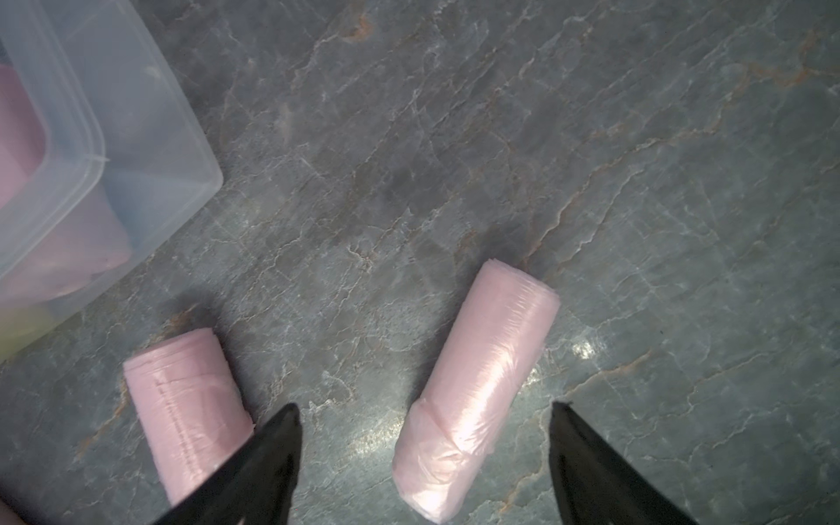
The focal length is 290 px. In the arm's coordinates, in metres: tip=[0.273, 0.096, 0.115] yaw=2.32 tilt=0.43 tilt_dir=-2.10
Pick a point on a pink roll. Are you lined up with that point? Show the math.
Pink roll: pixel (476, 376)
Spot straight below the gripper: (442, 328)
Offset right in the picture ~ 0.022 m
Offset up in the picture ~ -0.012 m
Picture right, in the arm's axes = (cos(yaw), sin(yaw)) = (cos(2.32), sin(2.32)) = (-0.681, 0.732)
Picture up, in the arm's axes = (-sin(yaw), cos(yaw)) = (-0.732, -0.681)
Move = offset right * picture right + offset up * picture up = 0.022 * (-0.681, 0.732) + (-0.012) * (-0.732, -0.681) = (-0.006, 0.024) m
New position = tip + move = (0.273, 0.096) + (-0.006, 0.024) = (0.267, 0.120) m
Length of the move = sqrt((-0.006)**2 + 0.024**2) = 0.025 m
Lined up (within 0.02 m)? 0.025 >= 0.02, so no
